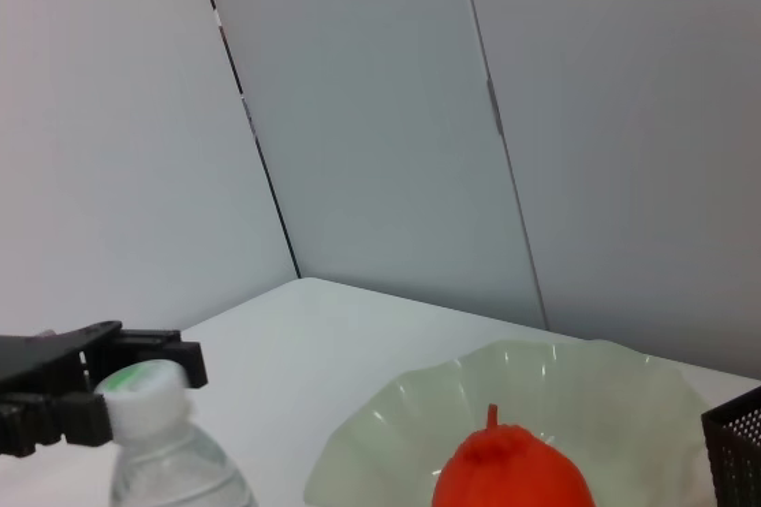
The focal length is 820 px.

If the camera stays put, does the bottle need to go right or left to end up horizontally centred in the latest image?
Right.

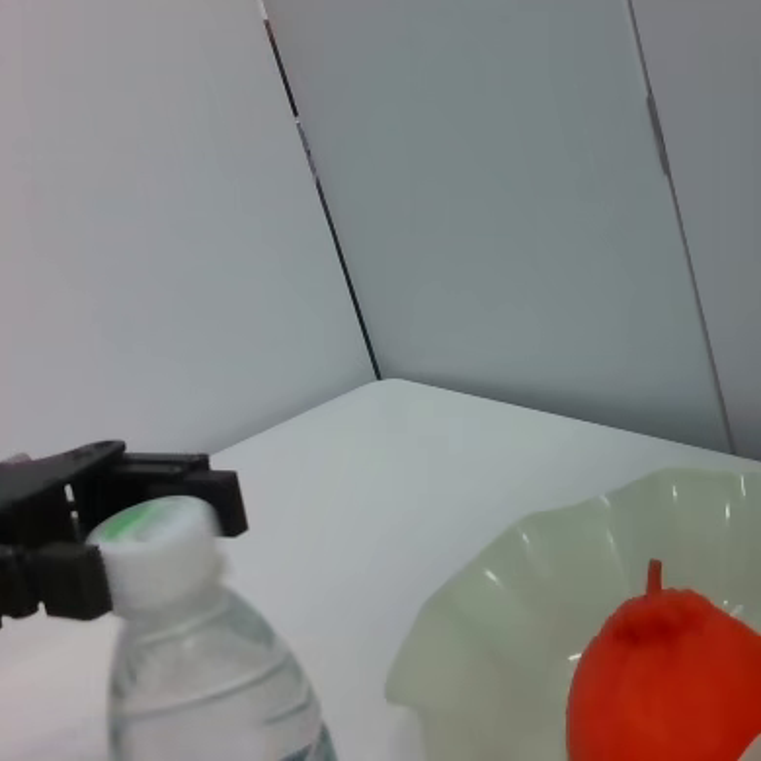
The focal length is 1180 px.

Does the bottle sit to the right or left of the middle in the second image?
Left.

